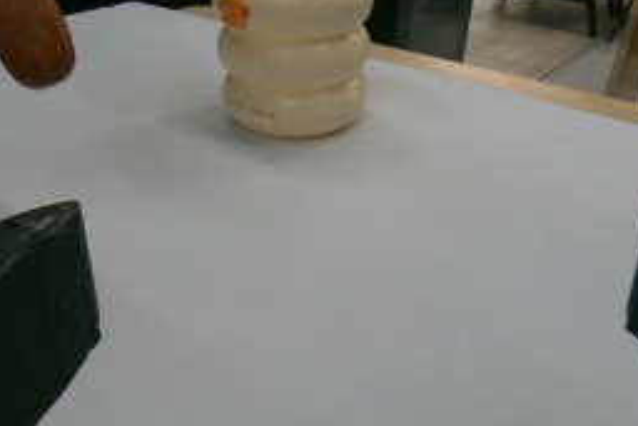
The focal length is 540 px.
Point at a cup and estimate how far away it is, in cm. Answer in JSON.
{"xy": [292, 1], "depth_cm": 31.2}
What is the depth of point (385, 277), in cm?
25.3
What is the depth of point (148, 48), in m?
0.53
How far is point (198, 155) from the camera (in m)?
0.35
